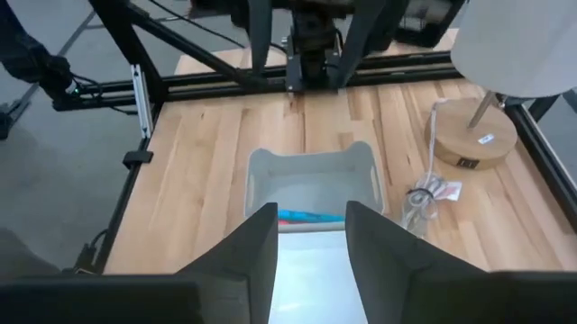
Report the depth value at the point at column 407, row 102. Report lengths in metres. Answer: approx. 0.606 m
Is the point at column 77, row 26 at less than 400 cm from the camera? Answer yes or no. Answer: yes
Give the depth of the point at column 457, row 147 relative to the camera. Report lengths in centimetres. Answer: approx. 49.0 cm
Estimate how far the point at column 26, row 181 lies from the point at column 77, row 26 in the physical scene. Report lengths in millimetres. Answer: approx. 1765 mm
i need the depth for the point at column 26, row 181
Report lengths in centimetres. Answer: approx. 173.8 cm
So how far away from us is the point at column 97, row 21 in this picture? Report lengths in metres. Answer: approx. 2.778 m
